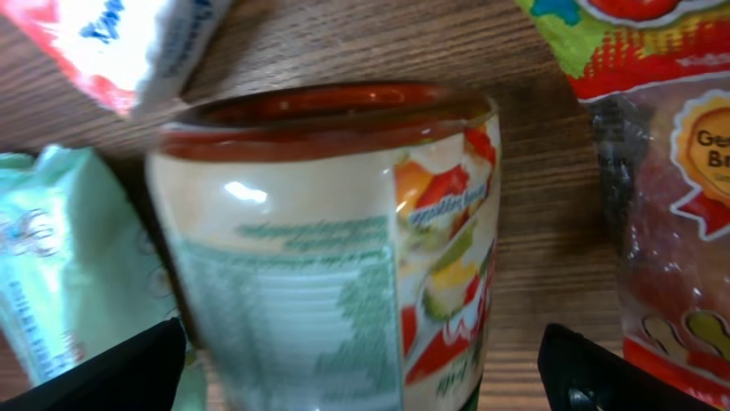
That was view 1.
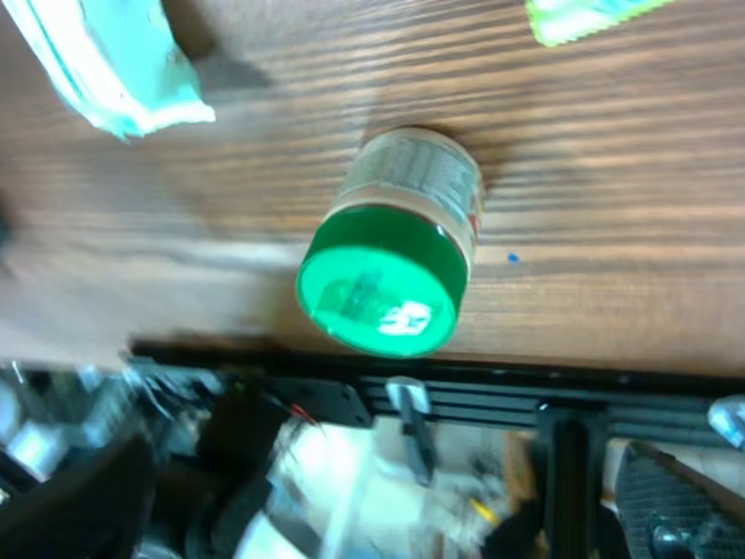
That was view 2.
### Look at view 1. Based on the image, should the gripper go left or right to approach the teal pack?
Left.

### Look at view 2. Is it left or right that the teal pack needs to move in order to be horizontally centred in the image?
Left.

